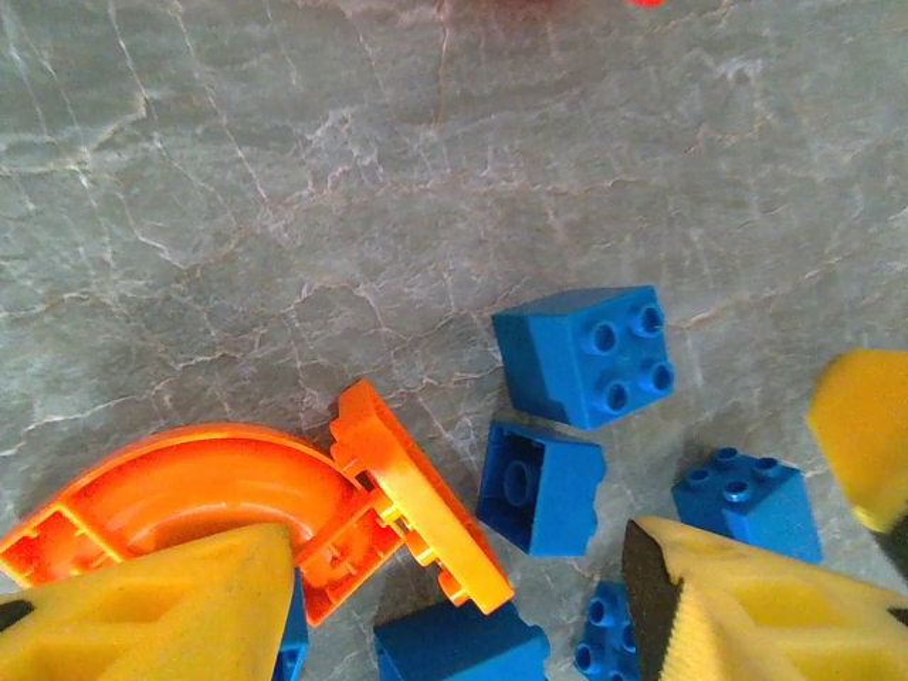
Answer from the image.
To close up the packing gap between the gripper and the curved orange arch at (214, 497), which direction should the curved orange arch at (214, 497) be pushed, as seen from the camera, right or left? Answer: Right.
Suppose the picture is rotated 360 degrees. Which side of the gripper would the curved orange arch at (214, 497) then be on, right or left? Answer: Left.
